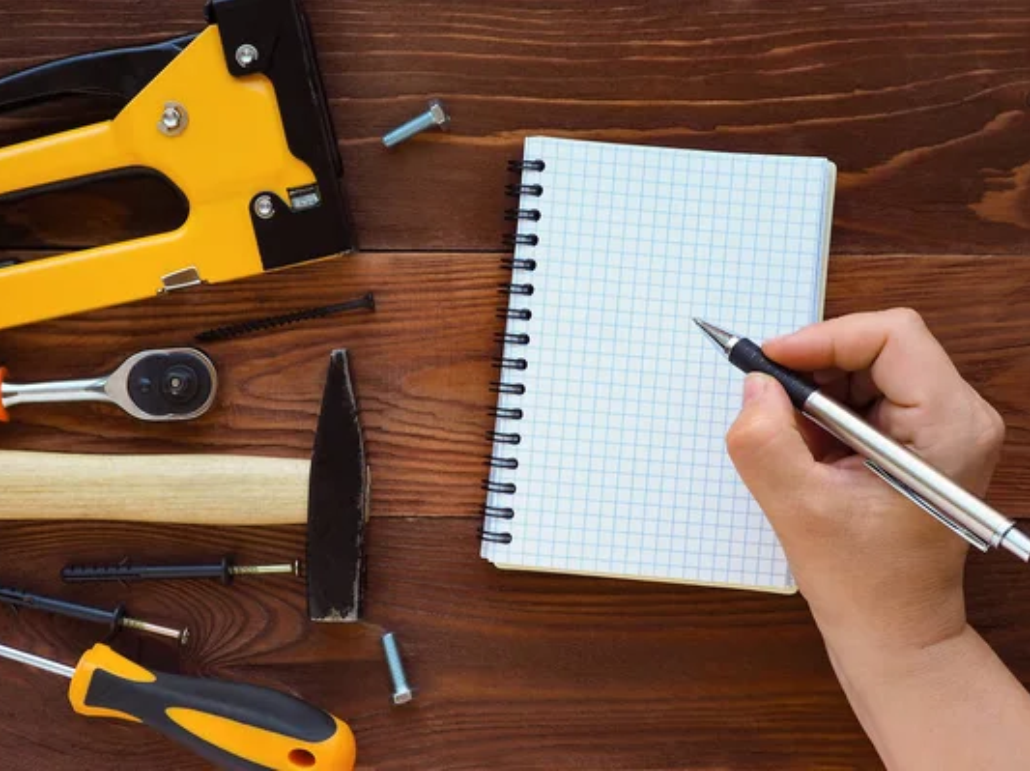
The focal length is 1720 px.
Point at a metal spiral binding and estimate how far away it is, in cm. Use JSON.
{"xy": [511, 341], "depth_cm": 60.9}
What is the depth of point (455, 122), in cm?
61.2
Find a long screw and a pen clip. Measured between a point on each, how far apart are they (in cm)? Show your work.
Long screw: pixel (174, 571), depth ~ 61.7 cm
Pen clip: pixel (928, 507), depth ~ 53.0 cm
Gap across the image ~ 25.2 cm
Depth gap = 61.7 - 53.0 = 8.7 cm
Distance = sqrt(gap across the image**2 + depth gap**2) = sqrt(25.2**2 + 8.7**2) = 26.7 cm
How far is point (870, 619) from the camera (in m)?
0.562
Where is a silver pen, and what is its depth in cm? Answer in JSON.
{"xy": [884, 453], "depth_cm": 53.1}
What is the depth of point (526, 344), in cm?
61.0
